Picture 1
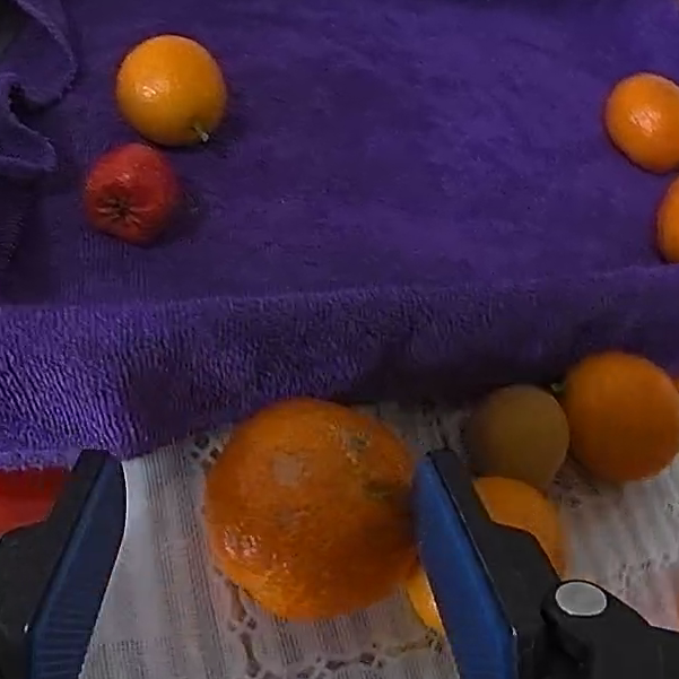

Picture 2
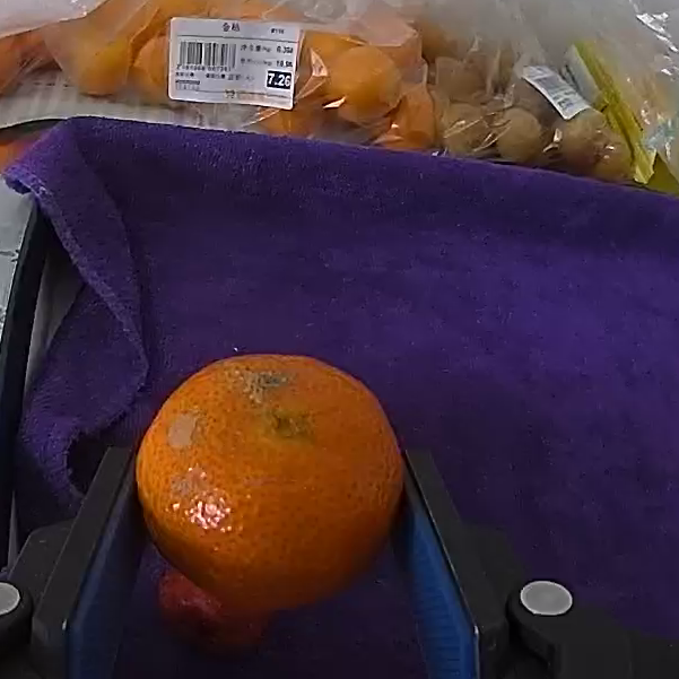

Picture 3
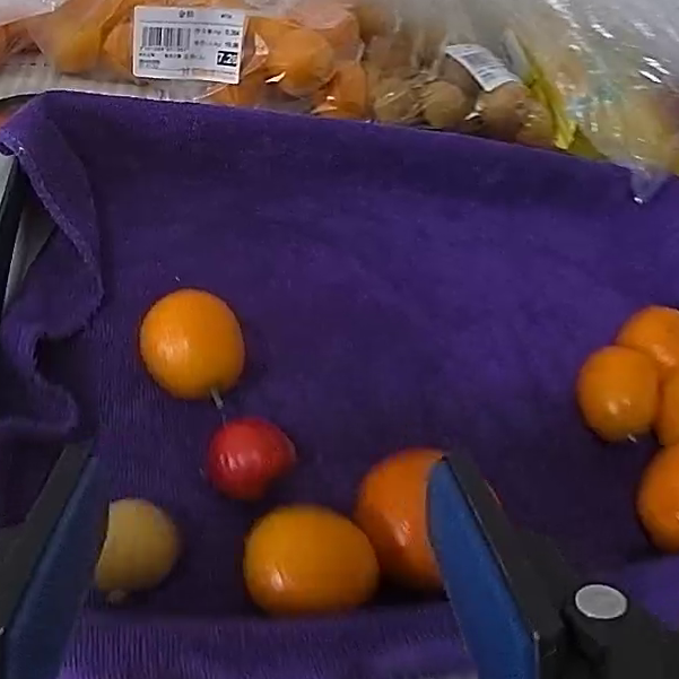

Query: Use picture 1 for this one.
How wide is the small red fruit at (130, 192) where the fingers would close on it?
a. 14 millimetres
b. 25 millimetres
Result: b.
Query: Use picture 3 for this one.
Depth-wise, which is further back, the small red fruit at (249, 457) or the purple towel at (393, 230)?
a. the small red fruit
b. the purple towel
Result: b.
